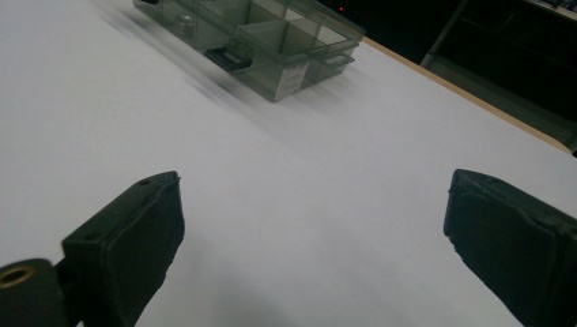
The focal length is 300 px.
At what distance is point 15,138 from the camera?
0.502 ft

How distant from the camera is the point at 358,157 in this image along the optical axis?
224mm

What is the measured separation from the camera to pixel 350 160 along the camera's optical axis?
0.219 m

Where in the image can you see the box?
(264, 41)

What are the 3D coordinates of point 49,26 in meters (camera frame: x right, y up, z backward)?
(-0.189, 0.108, -0.233)

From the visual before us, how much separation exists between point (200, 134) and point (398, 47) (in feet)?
5.368

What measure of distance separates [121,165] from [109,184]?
14 mm

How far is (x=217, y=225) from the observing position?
0.494 ft

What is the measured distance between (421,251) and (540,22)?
160.9cm

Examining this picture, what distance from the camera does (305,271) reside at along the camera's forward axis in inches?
5.75

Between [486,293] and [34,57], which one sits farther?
[34,57]

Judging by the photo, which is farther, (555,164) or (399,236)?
(555,164)

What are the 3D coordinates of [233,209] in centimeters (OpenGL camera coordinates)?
(-3.0, -2.5, -16.0)

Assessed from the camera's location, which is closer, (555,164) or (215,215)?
(215,215)

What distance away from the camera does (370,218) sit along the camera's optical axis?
0.601 ft

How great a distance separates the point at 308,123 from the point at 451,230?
16.1 centimetres

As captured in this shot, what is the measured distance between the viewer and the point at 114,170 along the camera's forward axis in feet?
0.513

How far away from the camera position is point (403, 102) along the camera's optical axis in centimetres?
31.5
